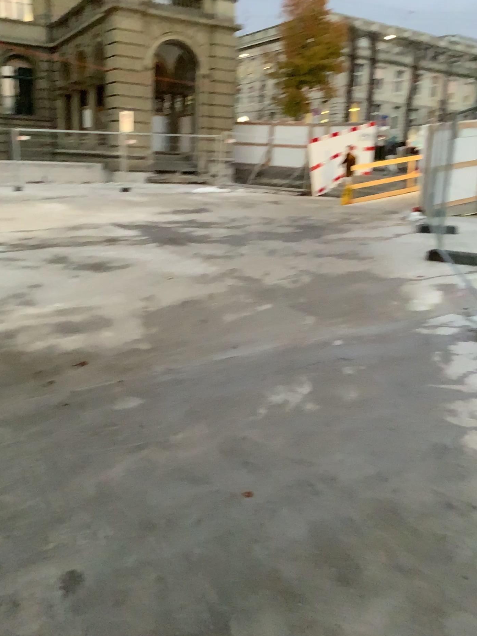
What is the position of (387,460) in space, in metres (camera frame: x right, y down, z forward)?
(0.75, 0.71, 2.76)

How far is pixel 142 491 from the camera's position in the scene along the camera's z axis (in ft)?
8.13

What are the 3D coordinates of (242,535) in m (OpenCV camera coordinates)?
(0.02, 0.87, 2.21)

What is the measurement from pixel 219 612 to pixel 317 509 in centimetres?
69

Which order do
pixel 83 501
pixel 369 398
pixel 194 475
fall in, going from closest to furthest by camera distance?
pixel 83 501 < pixel 194 475 < pixel 369 398

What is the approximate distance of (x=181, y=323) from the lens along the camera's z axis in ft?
16.0

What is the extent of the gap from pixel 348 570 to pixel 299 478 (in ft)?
2.02

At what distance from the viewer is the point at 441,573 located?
2029 mm

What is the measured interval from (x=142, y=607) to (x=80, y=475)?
0.88 metres

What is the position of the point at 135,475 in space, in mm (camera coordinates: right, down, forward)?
(-490, 747, 2595)

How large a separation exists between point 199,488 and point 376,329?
2.77m

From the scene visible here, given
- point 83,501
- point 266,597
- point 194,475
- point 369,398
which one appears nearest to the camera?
point 266,597

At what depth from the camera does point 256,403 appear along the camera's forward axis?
11.1ft

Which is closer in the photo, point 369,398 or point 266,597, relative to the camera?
point 266,597

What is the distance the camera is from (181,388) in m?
3.57

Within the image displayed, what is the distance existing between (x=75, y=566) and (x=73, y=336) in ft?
8.82

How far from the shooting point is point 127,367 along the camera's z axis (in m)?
3.90

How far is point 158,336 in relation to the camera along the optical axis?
4545 mm

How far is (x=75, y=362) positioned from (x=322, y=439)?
6.39ft

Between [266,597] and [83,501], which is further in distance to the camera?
[83,501]

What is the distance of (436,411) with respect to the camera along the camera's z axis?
10.8 feet

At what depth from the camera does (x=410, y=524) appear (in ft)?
7.48
